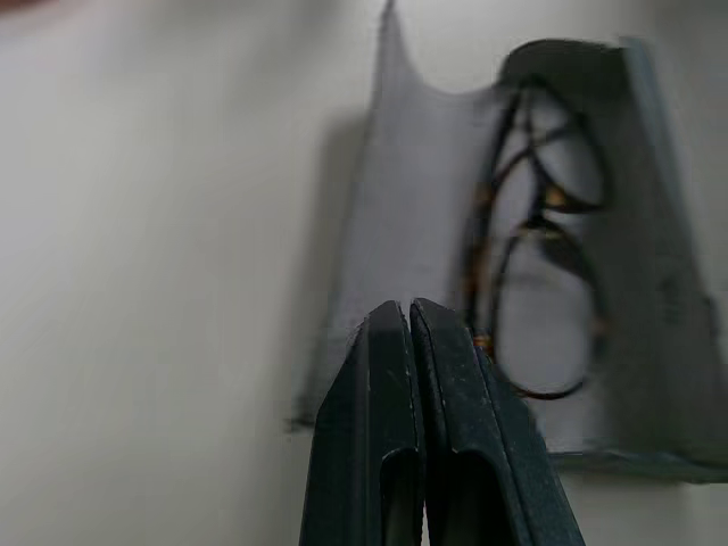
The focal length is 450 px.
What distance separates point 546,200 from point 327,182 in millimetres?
82

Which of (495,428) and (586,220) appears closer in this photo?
(495,428)

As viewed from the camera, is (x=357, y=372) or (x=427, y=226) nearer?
(x=357, y=372)

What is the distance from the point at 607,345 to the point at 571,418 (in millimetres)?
26

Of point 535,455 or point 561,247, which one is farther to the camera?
point 561,247

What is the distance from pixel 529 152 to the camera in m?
0.172

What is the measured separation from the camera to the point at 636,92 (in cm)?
15.3

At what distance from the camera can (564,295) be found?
14.5 centimetres

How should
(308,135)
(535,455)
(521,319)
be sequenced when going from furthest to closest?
(308,135) > (521,319) > (535,455)

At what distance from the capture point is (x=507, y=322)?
143 mm

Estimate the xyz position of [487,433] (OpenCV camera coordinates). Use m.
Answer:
(0.017, 0.021, 0.060)

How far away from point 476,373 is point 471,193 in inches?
4.33

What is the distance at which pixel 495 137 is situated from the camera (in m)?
0.177

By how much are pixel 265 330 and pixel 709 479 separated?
0.129 metres

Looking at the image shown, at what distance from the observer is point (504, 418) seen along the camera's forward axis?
0.063 meters

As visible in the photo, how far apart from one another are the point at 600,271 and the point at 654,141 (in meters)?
0.045

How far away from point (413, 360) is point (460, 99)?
14.7 cm

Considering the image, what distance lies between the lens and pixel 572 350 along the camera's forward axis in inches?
5.38

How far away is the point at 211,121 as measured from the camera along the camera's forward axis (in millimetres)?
196

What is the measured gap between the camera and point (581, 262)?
150 mm

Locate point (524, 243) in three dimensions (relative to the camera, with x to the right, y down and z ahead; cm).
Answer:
(5.6, -1.1, 15.4)

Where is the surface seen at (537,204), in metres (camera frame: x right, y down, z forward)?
(0.064, -0.026, 0.161)

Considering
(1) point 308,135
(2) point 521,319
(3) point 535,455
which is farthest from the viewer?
(1) point 308,135
